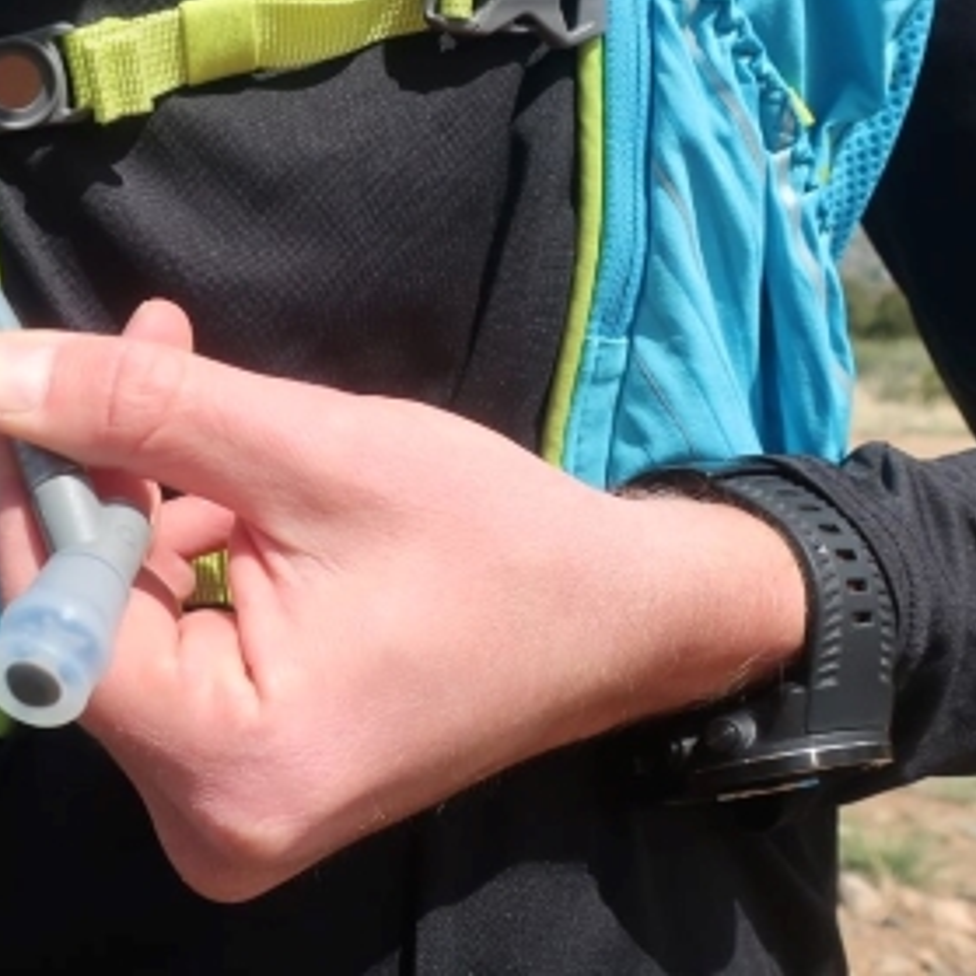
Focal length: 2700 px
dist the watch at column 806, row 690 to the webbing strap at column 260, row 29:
188 millimeters.
